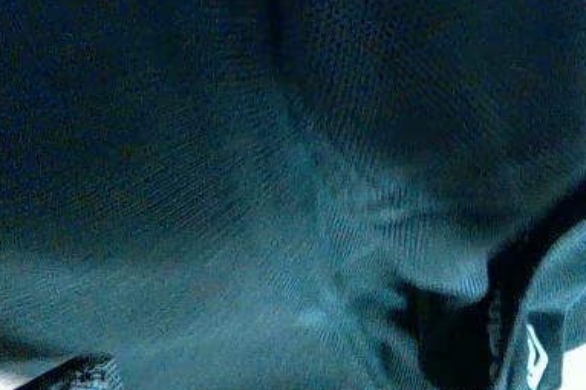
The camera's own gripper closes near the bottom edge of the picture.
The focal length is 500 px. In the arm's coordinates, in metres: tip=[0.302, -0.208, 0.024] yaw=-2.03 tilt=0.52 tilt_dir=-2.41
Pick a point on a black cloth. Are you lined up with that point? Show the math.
Black cloth: pixel (311, 164)
Spot straight below the gripper: (293, 274)
Gap right in the image ≈ 0.006 m
Gap up in the image ≈ 0.028 m
Image right, in the arm's axes = (cos(yaw), sin(yaw)) = (cos(-2.03), sin(-2.03)) = (-0.443, -0.896)
Image up, in the arm's axes = (-sin(yaw), cos(yaw)) = (0.896, -0.443)
Move = gap right × image right + gap up × image up = 0.006 × (-0.443, -0.896) + 0.028 × (0.896, -0.443) = (0.022, -0.018) m
Target = tip + move = (0.302, -0.208) + (0.022, -0.018) = (0.324, -0.226) m
Length of the move = √(0.022² + (-0.018)²) = 0.028 m
Lined up (within 0.02 m)? 0.028 ≥ 0.02, so no
